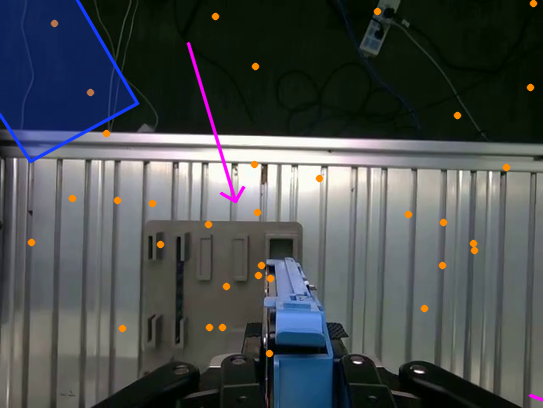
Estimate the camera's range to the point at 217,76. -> That's 1.29 m.
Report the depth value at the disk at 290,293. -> Somewhere near 0.16 m.
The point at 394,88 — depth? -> The depth is 1.28 m.
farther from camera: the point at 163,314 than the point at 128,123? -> No
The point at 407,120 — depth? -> Maybe 1.28 m.
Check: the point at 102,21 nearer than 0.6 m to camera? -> No
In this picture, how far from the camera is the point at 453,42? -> 1.27 m, roughly.
